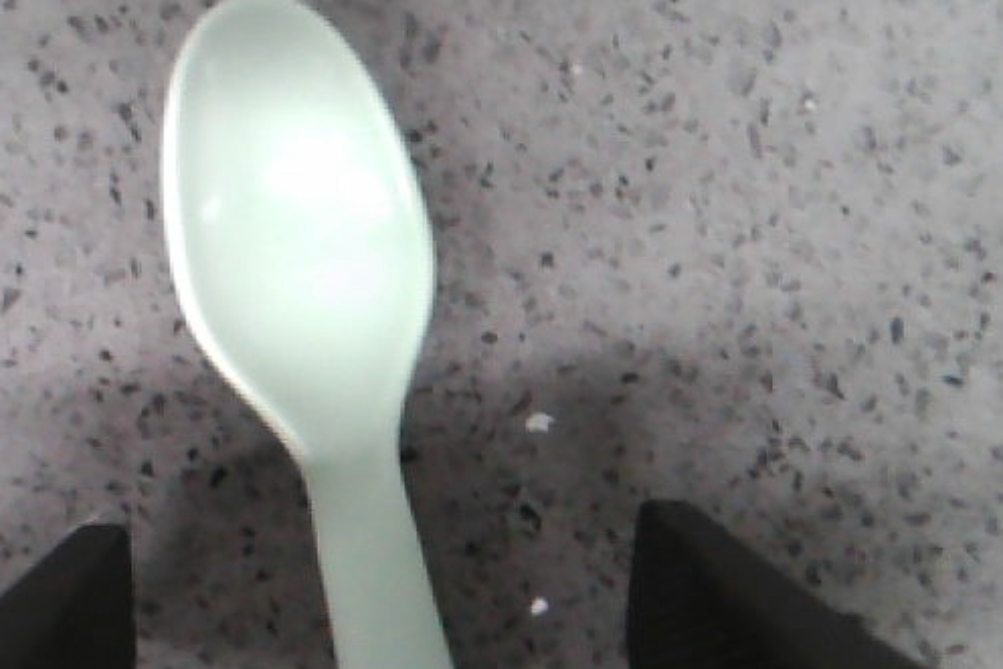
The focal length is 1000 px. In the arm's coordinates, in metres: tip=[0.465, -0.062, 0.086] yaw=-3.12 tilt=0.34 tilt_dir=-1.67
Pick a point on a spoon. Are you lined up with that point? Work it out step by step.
Spoon: at (300, 237)
Where the gripper would land: (372, 552)
Gap right in the picture ≈ -0.010 m
Gap up in the picture ≈ 0.041 m
Picture right, in the arm's axes = (cos(yaw), sin(yaw)) = (cos(-3.12), sin(-3.12)) = (-1.000, -0.022)
Picture up, in the arm's axes = (-sin(yaw), cos(yaw)) = (0.022, -1.000)
Move = gap right × picture right + gap up × picture up = -0.010 × (-1.000, -0.022) + 0.041 × (0.022, -1.000) = (0.011, -0.041) m
New position = tip + move = (0.465, -0.062) + (0.011, -0.041) = (0.476, -0.103) m
Distance to move = √(0.011² + (-0.041)²) = 0.042 m
Lined up (within 0.02 m)? 0.042 ≥ 0.02, so no
